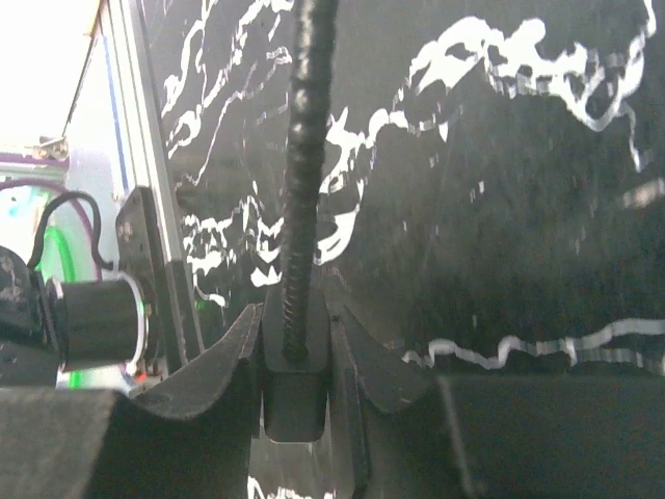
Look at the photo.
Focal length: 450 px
**What's the range from the camera to the point at 640,83? (Unit: m)**
approximately 0.103 m

**What's the range from the camera to the point at 420,327? (Unit: m)**
approximately 0.148 m

**What's the range from the camera to the point at 38,95? (Unit: m)**
approximately 0.502 m

**What's the range from the camera to the point at 336,183? (Unit: m)**
approximately 0.178 m

**What's the range from the camera to the point at 384,357? (Unit: m)**
approximately 0.097 m

**What's the range from the camera to the point at 656,38? (Unit: m)**
approximately 0.101 m

**Range to the point at 569,83? (Unit: m)**
approximately 0.114 m

